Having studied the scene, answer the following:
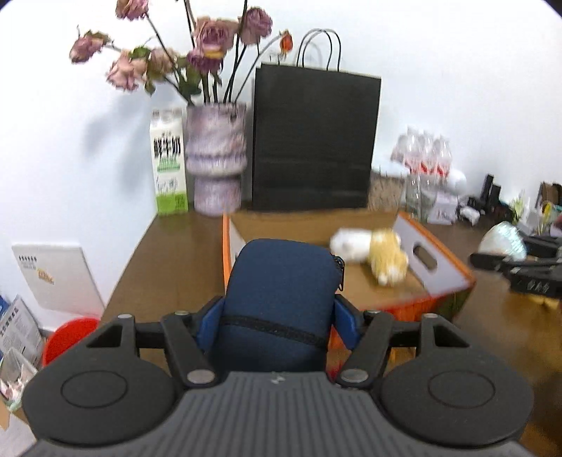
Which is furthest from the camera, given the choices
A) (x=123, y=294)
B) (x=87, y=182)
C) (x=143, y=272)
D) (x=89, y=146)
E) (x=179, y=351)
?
(x=87, y=182)

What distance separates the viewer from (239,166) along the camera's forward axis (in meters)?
0.525

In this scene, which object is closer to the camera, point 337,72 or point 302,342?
point 302,342

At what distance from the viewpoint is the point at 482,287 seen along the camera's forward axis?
0.380m

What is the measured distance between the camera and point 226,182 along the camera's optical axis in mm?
541

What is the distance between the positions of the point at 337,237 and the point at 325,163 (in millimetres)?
184

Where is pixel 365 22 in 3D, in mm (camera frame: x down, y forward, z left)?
(-524, 460, -213)

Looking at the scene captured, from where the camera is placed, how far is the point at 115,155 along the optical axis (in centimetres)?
57.1

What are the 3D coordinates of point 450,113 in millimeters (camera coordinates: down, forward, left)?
(-360, 591, -508)

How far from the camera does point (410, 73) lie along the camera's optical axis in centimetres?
53.4

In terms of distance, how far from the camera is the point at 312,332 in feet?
0.402

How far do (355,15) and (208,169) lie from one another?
523mm

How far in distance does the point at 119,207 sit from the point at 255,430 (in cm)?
75.9

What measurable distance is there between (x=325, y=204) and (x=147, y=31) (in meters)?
0.610

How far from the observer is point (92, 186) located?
0.600 m

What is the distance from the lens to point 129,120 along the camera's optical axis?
1.754ft

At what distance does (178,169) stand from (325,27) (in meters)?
0.481

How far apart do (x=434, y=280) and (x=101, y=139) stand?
31.85 inches

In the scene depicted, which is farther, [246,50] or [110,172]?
[110,172]

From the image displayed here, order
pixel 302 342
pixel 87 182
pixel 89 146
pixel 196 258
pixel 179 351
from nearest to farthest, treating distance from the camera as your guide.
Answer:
1. pixel 179 351
2. pixel 302 342
3. pixel 196 258
4. pixel 89 146
5. pixel 87 182

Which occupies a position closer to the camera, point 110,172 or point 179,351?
point 179,351

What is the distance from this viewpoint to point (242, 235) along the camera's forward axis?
439 mm

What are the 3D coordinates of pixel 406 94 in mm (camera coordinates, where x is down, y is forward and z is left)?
(-375, 564, -339)
